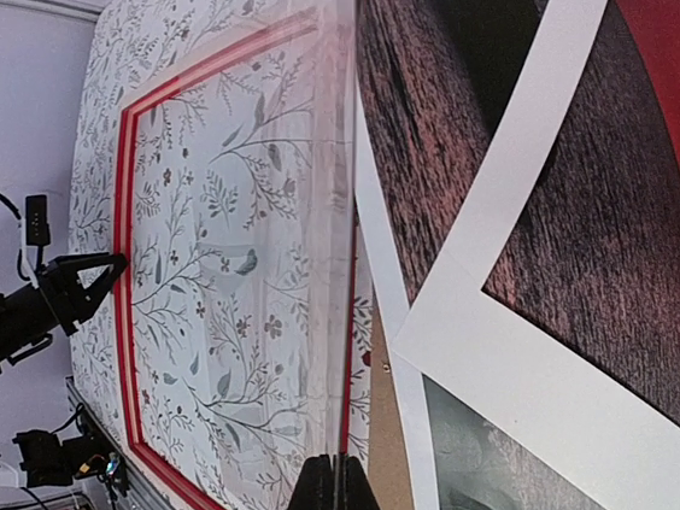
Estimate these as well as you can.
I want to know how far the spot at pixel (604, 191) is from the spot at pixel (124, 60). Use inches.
It comes to 22.2 in.

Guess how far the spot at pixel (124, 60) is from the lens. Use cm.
The spot at pixel (124, 60) sits about 46.3 cm away.

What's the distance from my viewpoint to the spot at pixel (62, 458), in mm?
I'd estimate 469 mm.

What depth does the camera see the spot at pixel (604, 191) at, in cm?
I'd estimate 14.4 cm.

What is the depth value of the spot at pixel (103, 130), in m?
Roughly 0.499 m.

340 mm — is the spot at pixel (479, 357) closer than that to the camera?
Yes.

